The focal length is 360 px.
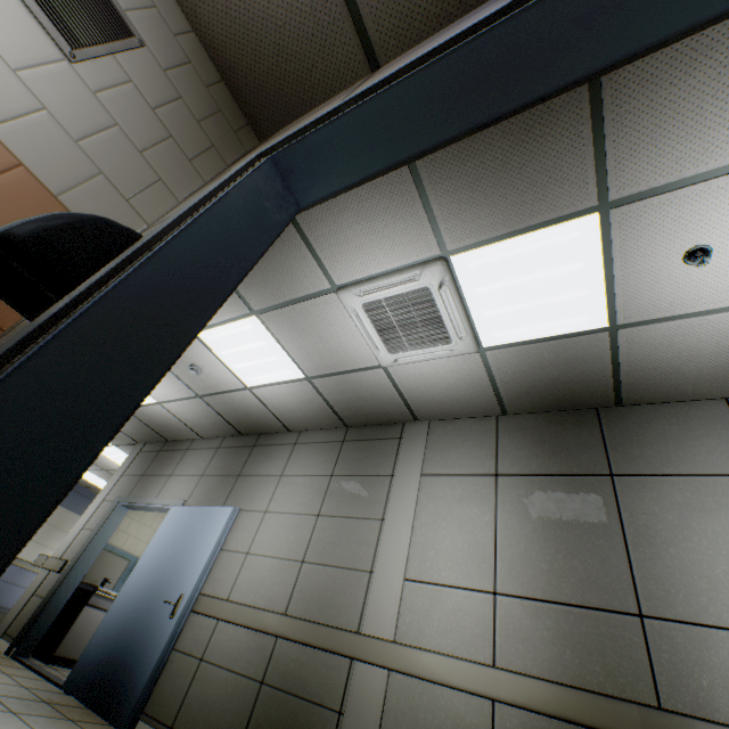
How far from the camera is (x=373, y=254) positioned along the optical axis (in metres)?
2.87

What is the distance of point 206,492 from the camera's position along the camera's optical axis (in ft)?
17.3

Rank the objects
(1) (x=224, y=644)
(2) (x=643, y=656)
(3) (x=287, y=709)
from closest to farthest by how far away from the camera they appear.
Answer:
(2) (x=643, y=656)
(3) (x=287, y=709)
(1) (x=224, y=644)

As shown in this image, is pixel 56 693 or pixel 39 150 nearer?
pixel 39 150

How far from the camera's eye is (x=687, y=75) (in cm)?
174

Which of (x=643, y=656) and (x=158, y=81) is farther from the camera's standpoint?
(x=643, y=656)

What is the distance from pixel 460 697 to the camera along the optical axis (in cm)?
250

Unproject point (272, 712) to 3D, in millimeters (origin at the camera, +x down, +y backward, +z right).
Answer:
(2814, -2947, -741)

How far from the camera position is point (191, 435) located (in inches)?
251

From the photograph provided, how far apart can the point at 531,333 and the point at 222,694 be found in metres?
4.14

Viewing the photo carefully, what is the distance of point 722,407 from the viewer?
300 cm

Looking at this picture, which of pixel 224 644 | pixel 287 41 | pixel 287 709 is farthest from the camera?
pixel 224 644

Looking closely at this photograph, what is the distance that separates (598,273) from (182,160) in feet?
8.84

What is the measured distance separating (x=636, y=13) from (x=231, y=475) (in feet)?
18.6

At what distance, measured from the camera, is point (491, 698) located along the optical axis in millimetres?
2389

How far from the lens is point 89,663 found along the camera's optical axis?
3959mm

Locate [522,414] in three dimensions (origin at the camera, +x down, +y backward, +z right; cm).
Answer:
(52, -381, 165)

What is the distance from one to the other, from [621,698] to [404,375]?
2.72 meters

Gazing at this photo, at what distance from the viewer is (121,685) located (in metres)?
3.52

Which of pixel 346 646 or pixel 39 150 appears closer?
pixel 39 150

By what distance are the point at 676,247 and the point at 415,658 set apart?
336 centimetres

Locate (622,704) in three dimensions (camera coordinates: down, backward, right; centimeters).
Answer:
(198, -212, 150)

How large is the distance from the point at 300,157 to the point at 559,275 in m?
2.11
